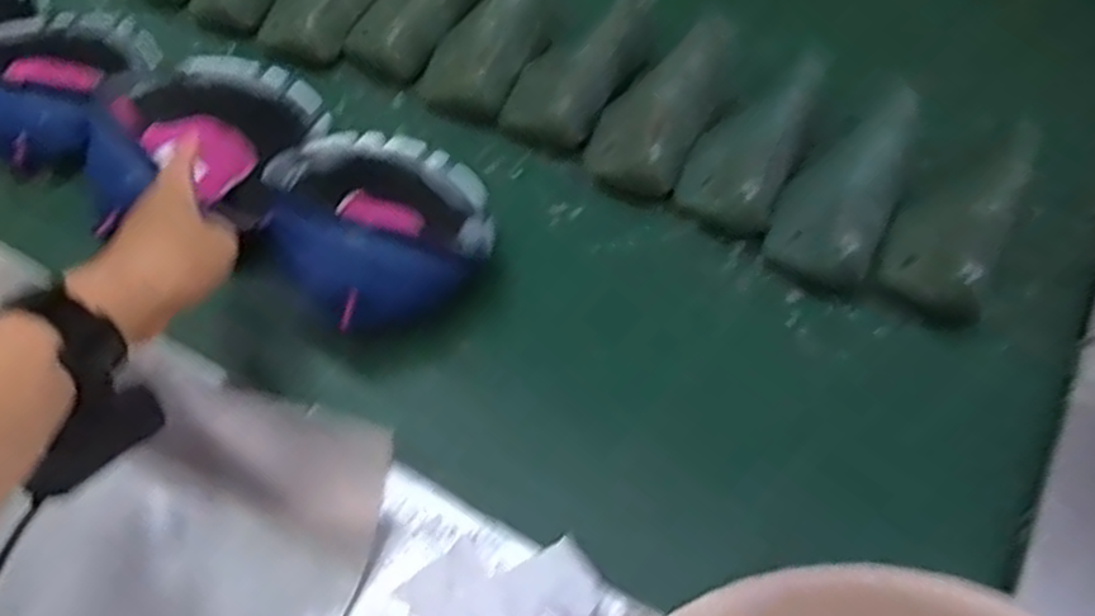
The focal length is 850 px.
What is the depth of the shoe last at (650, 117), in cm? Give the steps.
Edges: (716, 14), (615, 188)
Actual size ≈ 16.8 cm
Apparent size = √((716 - 615)² + (188 - 14)²) = 201 px
Depth = focal length · actual size / apparent size = 850 · 16.8 / 201 = 71.0 cm
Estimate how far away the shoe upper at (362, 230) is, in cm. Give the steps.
Edges: (259, 230), (495, 230)
Actual size ≈ 17.6 cm
Apparent size = 495 - 259 = 236 px
Depth = focal length · actual size / apparent size = 850 · 17.6 / 236 = 63.4 cm
